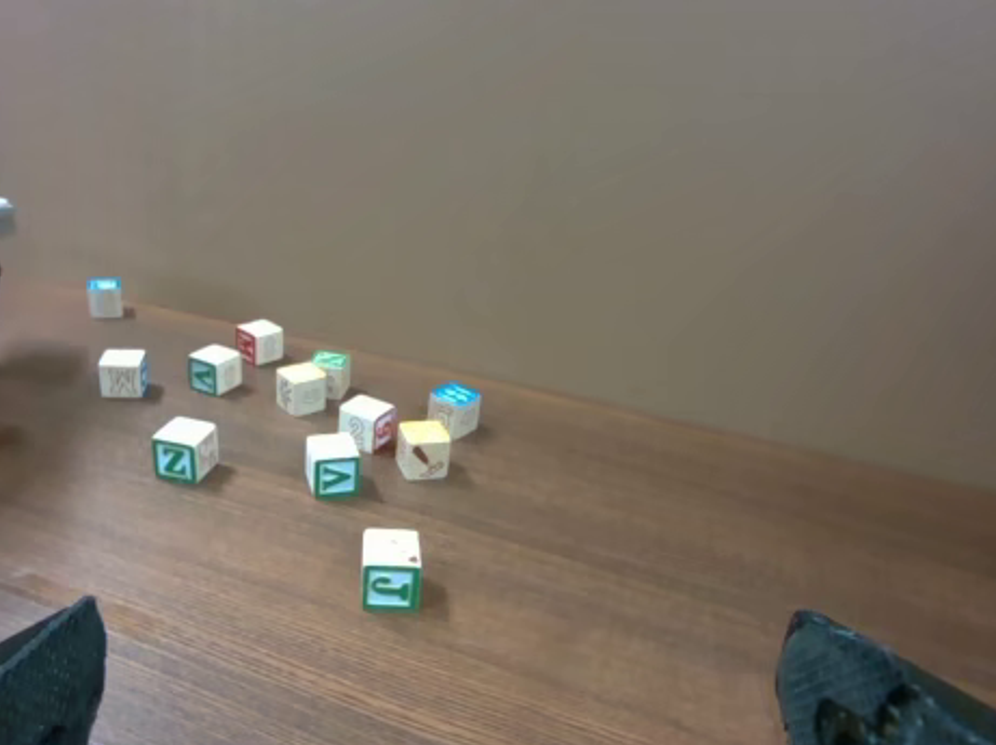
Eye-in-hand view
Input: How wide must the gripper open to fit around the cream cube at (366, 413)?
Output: Approx. 3.9 centimeters
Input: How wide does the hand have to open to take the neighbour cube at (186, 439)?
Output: Approx. 4.0 centimeters
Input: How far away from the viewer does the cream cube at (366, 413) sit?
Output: Approx. 50.0 centimeters
